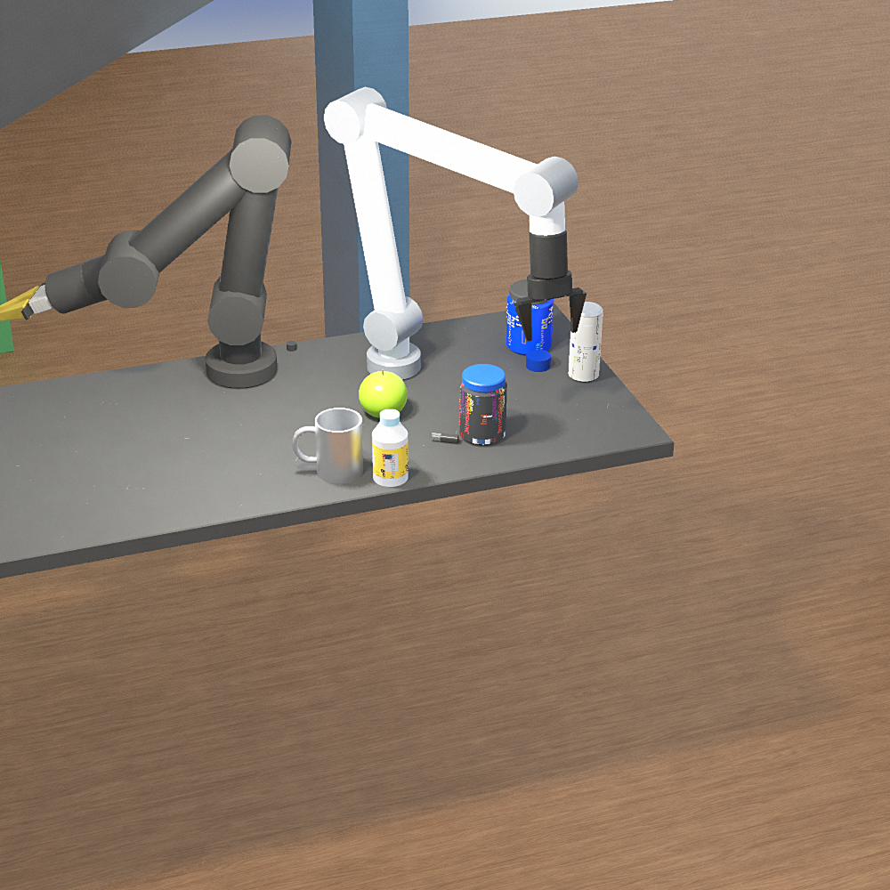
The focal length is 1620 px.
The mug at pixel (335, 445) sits 2.50m from the camera.
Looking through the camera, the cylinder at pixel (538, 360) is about 2.83m away.
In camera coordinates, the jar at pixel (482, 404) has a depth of 2.59m.
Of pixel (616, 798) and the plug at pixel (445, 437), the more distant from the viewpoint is pixel (616, 798).
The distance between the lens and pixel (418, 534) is 3.88m.
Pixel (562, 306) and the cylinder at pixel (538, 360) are 2.09m apart.
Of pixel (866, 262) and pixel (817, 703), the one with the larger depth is pixel (866, 262).
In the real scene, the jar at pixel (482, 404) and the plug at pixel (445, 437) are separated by 0.09m, point to point.
